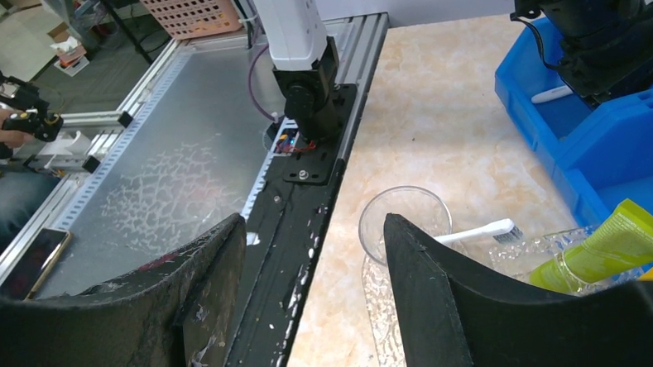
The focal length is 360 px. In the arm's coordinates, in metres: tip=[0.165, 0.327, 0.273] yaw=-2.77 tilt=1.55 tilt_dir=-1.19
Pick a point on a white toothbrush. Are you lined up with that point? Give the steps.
White toothbrush: at (502, 230)
Where the gripper would land if lowered vertically: (398, 354)
Gap right in the image ≈ 0.093 m
Gap up in the image ≈ 0.037 m
Image right, in the arm's axes = (cos(yaw), sin(yaw)) = (cos(-2.77), sin(-2.77)) = (-0.932, -0.363)
Image up, in the arm's axes = (-sin(yaw), cos(yaw)) = (0.363, -0.932)
Move = gap right · image right + gap up · image up = 0.093 · (-0.932, -0.363) + 0.037 · (0.363, -0.932) = (-0.073, -0.068) m
Target = tip + move = (0.165, 0.327) + (-0.073, -0.068) = (0.092, 0.259) m
Length of the move = √((-0.073)² + (-0.068)²) = 0.100 m
Lined up (within 0.02 m)? 0.100 ≥ 0.02, so no
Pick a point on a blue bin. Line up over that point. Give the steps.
Blue bin: at (605, 148)
Where the gripper would land if lowered vertically: (398, 354)
Gap right in the image ≈ 0.214 m
Gap up in the image ≈ 0.136 m
Image right, in the arm's axes = (cos(yaw), sin(yaw)) = (cos(-2.77), sin(-2.77)) = (-0.932, -0.363)
Image up, in the arm's axes = (-sin(yaw), cos(yaw)) = (0.363, -0.932)
Move = gap right · image right + gap up · image up = 0.214 · (-0.932, -0.363) + 0.136 · (0.363, -0.932) = (-0.150, -0.204) m
Target = tip + move = (0.165, 0.327) + (-0.150, -0.204) = (0.015, 0.123) m
Length of the move = √((-0.150)² + (-0.204)²) = 0.253 m
Lined up already (within 0.02 m)? 0.253 ≥ 0.02, so no
